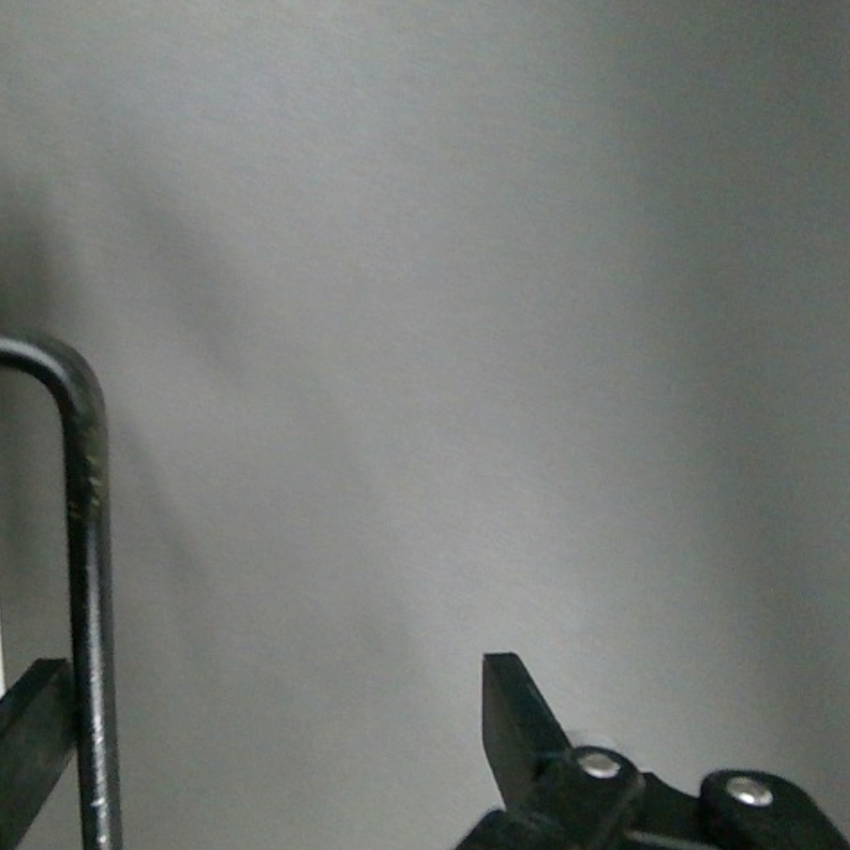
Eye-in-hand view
How far above or below the gripper's pointing line is the handle bar located at x=85, y=590 in the wrist camera image? Give it in millimetres. Answer: Up by 32mm.
Compared with the jaws, is the handle bar located at x=85, y=590 on the left or the right? Answer: Left.
